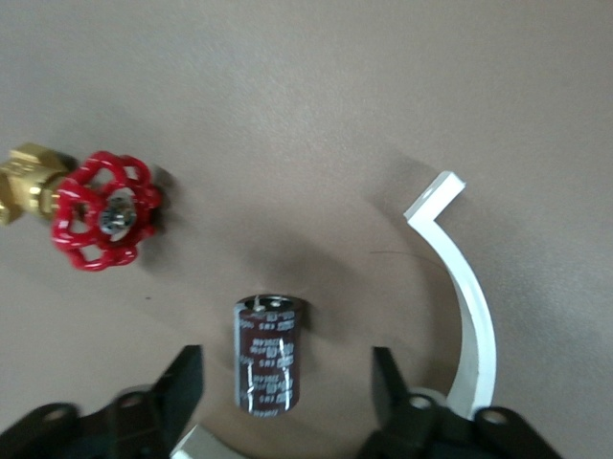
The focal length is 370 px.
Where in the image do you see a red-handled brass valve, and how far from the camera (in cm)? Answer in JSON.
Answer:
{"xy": [103, 211], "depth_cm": 14.2}

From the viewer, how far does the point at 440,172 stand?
162 millimetres

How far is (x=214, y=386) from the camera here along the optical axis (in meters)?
0.19

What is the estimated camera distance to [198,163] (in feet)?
0.57

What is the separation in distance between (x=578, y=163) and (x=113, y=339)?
235 millimetres

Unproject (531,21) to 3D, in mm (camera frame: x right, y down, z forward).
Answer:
(90, -86, 149)

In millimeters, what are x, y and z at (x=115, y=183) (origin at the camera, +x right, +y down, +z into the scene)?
(-76, -20, 144)

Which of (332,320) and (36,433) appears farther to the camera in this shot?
(332,320)

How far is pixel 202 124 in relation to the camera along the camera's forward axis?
0.17m

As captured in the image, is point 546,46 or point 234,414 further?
point 234,414

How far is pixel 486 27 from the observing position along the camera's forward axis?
15.2 centimetres

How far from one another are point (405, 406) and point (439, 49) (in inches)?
5.49

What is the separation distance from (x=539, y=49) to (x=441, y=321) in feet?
0.40

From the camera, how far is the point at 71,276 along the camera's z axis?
0.19 m

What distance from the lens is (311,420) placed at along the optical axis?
18.7cm

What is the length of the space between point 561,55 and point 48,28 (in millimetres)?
229

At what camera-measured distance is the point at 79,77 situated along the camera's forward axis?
0.576 feet

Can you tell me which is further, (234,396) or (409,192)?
(234,396)

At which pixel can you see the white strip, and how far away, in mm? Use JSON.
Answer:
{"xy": [469, 297], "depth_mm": 147}

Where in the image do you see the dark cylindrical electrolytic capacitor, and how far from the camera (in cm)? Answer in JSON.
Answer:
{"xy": [270, 355], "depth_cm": 15.7}
